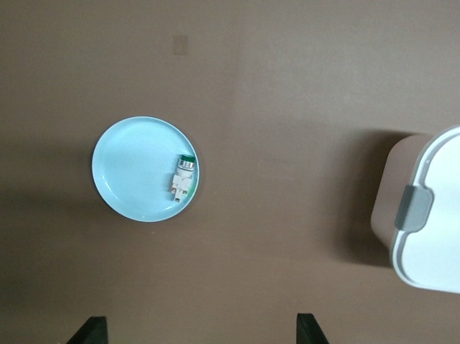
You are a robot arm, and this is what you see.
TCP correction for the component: left by 0.06 m, up by 0.07 m
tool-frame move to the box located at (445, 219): right by 0.32 m, up by 0.01 m, forward by 0.28 m
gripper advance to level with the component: 0.38 m
